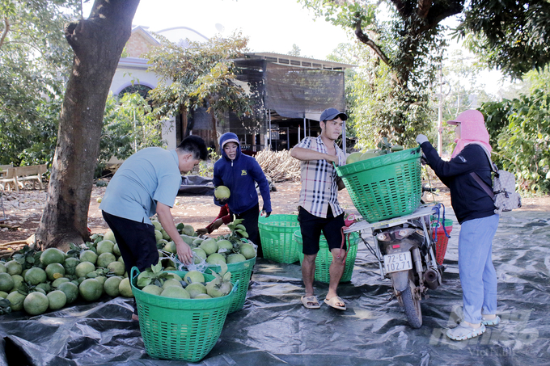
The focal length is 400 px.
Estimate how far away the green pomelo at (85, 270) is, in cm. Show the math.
Edges: (75, 269), (95, 269)
True size ~ 20.0 cm
Size in pixels = 95 - 75 = 20 px
Depth = focal length * true size / size in pixels = 400 * 20.0 / 20 = 400.0 cm
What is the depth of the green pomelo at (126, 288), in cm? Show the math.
Edges: (125, 277), (130, 297)
True size ~ 19.3 cm
Size in pixels = sqrt((130 - 125)**2 + (297 - 277)**2) = 21 px
Depth = focal length * true size / size in pixels = 400 * 19.3 / 21 = 367.6 cm
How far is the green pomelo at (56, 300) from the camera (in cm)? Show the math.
Edges: (56, 289), (56, 309)
True size ~ 17.6 cm
Size in pixels = 309 - 289 = 20 px
Depth = focal length * true size / size in pixels = 400 * 17.6 / 20 = 352.0 cm
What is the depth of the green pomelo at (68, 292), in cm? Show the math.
Edges: (61, 282), (74, 301)
True size ~ 20.5 cm
Size in pixels = sqrt((74 - 61)**2 + (301 - 282)**2) = 23 px
Depth = focal length * true size / size in pixels = 400 * 20.5 / 23 = 356.5 cm
